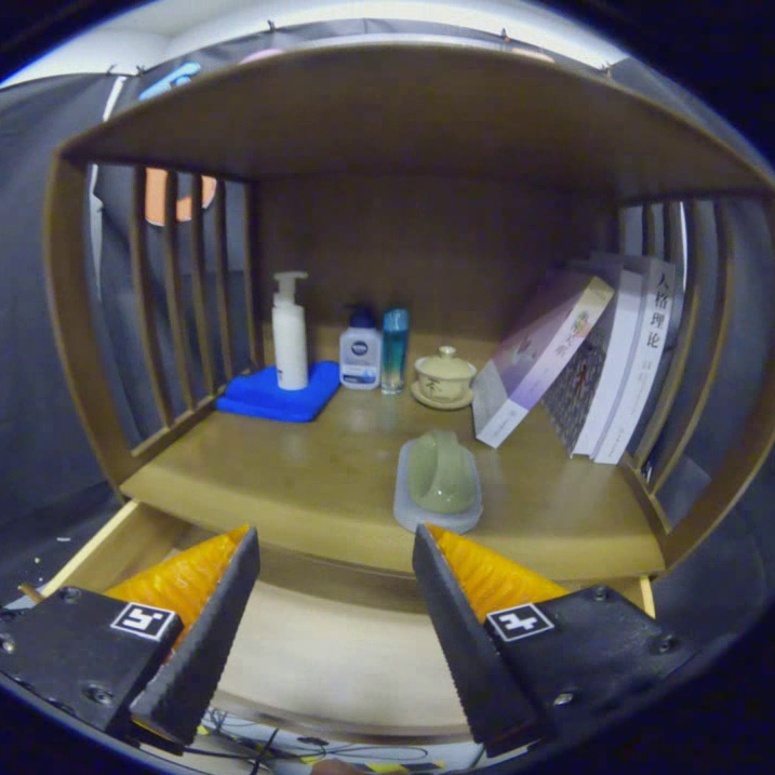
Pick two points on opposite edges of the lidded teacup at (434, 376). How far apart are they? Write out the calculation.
Physical span ≈ 7.6 cm
Edge pixels: (414, 373), (472, 382)
Apparent span = √((472 - 414)² + (382 - 373)²) = 59 px
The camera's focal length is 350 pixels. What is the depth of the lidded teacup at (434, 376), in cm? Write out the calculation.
Distance = focal length · physical span / apparent span = 350 · 7.6 / 59 = 45.1 cm
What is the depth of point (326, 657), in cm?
24.4
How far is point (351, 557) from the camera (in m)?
0.244
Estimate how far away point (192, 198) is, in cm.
32.6
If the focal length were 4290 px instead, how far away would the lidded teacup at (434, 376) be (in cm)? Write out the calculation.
Distance = focal length · physical span / apparent span = 4290 · 7.6 / 59 = 552.6 cm
